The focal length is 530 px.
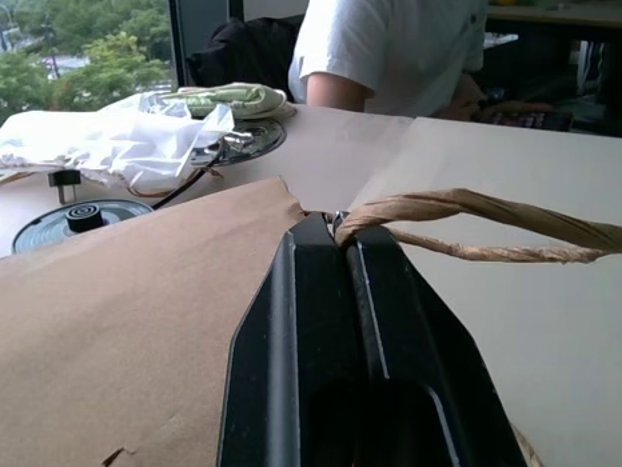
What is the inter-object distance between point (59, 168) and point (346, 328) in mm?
529

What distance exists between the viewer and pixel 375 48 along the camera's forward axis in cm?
84.4

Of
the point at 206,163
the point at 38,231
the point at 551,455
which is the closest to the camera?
the point at 551,455

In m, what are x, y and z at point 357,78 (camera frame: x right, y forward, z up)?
(0.072, 0.832, 0.246)

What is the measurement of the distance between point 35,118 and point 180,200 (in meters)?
0.219

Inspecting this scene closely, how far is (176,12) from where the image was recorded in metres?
1.105

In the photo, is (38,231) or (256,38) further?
(256,38)

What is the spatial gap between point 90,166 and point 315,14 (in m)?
0.527

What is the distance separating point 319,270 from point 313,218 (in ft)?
0.062

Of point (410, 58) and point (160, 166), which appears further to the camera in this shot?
point (410, 58)

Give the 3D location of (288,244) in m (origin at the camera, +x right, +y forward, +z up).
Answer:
(-0.003, 0.080, -0.002)

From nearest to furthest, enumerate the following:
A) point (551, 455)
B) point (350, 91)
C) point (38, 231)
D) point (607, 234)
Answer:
point (607, 234), point (551, 455), point (38, 231), point (350, 91)

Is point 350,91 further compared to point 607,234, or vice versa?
point 350,91

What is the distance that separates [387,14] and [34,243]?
0.657m

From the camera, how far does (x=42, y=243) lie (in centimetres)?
41.6

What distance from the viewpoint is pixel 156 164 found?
513 millimetres

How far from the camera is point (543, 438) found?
11.16 inches

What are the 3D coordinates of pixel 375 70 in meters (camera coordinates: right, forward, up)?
(0.104, 0.850, 0.264)

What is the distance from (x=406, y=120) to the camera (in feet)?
2.429

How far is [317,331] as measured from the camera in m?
0.064

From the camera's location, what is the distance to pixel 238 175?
566mm

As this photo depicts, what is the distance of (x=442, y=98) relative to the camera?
96.4 cm

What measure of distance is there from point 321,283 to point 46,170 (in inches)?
20.98
